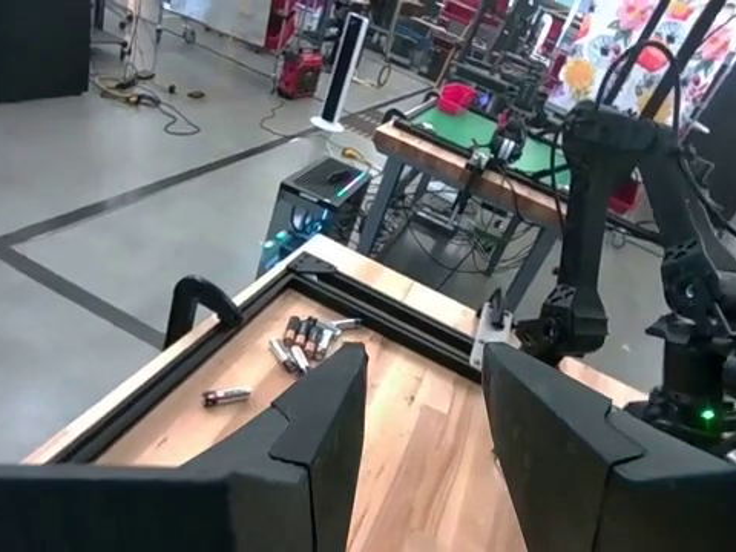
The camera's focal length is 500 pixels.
<question>More than 4 metres between the camera and point (246, 258)? Write 1 for yes and 0 for no.</question>
<answer>0</answer>
<question>Is point (535, 423) or point (175, 46) the nearer one?</question>
<answer>Point (535, 423)</answer>
<question>Give me the range from the camera to point (347, 226).</question>
<answer>~2.0 metres</answer>
